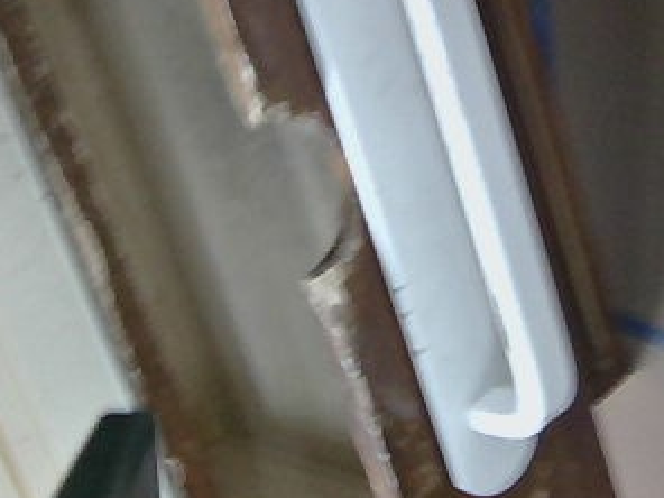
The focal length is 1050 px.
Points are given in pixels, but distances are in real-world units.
the spot at pixel column 528, row 463 / the spot at pixel column 609, row 342 distance	17 centimetres.
the spot at pixel column 149, row 427 distance from the spot at pixel column 508, row 492	17 centimetres.
distance to the spot at pixel column 528, row 463 minus distance to the spot at pixel column 149, row 427	15 centimetres.
nearer the camera, the spot at pixel column 335, row 90 or the spot at pixel column 508, row 492	The spot at pixel column 335, row 90.
the spot at pixel column 609, row 342 distance to camera	45 centimetres.
viewer distance to the spot at pixel column 3, row 299	31 centimetres.
